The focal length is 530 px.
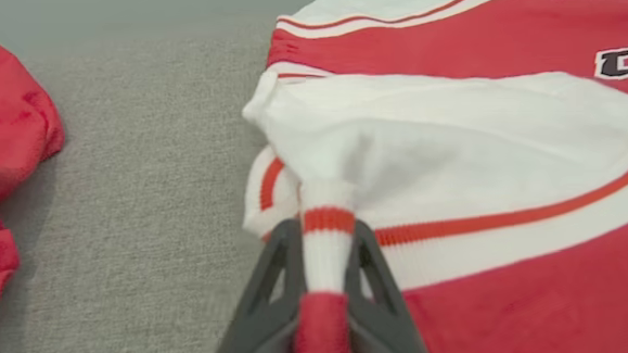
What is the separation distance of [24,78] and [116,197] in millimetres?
105

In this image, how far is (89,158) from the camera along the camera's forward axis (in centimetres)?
24.0

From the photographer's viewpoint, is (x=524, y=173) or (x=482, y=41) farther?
(x=482, y=41)

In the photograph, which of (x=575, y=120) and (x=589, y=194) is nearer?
(x=589, y=194)

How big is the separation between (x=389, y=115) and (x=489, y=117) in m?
0.033

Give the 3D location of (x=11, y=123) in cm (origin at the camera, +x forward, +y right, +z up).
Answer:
(25.5, -14.7, 2.6)

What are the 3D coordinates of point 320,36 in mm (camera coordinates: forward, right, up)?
(280, 3, 73)

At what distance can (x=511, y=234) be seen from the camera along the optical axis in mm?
145

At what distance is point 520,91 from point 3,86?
0.244 meters

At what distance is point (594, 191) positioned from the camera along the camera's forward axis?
0.510 ft

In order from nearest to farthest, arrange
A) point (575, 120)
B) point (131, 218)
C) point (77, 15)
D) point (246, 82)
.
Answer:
point (575, 120) < point (131, 218) < point (246, 82) < point (77, 15)

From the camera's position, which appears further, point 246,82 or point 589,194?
point 246,82

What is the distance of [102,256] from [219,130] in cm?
7.9

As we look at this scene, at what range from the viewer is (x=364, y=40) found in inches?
10.66

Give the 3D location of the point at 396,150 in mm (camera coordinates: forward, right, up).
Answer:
(154, 24, 8)

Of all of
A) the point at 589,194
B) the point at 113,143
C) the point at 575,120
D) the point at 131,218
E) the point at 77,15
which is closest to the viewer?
the point at 589,194

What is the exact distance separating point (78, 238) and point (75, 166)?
4.9 centimetres

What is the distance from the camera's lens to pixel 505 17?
27.0 cm

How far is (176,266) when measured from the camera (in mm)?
182

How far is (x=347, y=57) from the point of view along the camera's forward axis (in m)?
0.257

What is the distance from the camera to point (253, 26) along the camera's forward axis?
1.096 ft

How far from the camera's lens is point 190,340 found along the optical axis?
6.28 inches

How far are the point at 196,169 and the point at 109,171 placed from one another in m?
0.041
